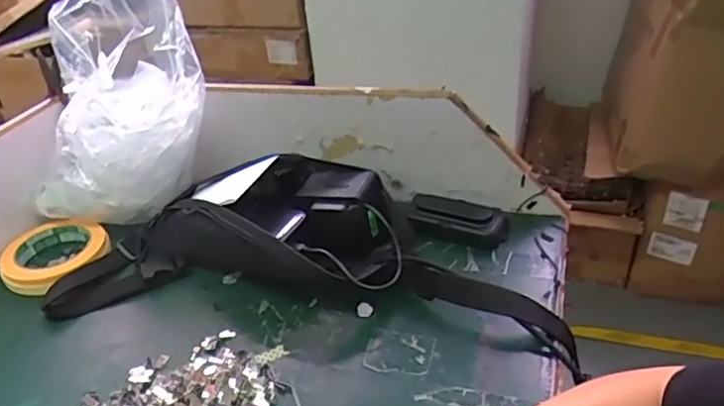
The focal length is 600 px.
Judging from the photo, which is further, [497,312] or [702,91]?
[702,91]

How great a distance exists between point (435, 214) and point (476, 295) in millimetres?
134

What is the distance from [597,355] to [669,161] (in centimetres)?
50.6

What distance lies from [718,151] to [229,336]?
125.1cm

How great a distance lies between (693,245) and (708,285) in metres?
0.139

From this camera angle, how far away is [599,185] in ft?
5.281

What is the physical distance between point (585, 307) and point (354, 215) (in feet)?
4.078

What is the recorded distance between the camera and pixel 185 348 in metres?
0.534

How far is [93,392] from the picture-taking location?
48.6 cm

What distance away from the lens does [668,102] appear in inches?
52.52

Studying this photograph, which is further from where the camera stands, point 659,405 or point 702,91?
point 702,91

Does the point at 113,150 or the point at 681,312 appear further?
the point at 681,312

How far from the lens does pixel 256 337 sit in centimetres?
53.3

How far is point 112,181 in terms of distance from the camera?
24.65 inches

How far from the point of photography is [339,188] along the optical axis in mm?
575

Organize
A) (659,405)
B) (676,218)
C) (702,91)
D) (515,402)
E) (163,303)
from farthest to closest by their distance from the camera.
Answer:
(676,218)
(702,91)
(163,303)
(515,402)
(659,405)

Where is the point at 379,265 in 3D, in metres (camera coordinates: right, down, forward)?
(0.016, 0.058, 0.551)

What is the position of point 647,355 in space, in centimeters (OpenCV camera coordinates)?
(71.5, 38.4, 150.0)

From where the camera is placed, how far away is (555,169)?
67.19 inches

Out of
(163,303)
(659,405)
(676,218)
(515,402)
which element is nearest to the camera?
(659,405)

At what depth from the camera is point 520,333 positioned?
1.672ft

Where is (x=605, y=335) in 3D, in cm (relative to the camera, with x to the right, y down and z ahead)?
(61.5, 33.5, 151.1)

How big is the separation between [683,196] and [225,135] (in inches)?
47.43
